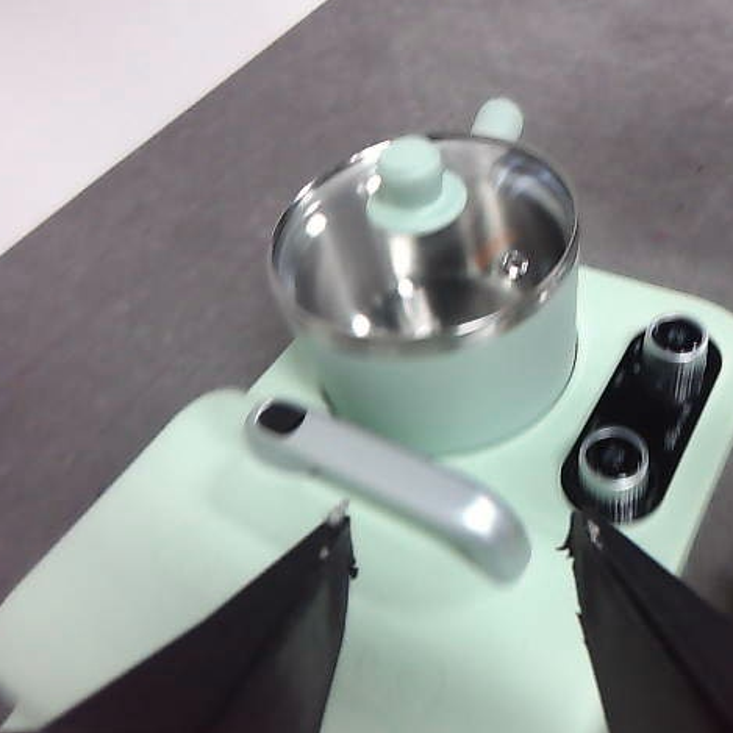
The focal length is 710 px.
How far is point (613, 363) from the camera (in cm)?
40.0
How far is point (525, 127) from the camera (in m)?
0.67
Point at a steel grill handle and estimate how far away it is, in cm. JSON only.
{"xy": [396, 488], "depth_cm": 28.8}
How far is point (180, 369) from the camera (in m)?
0.52
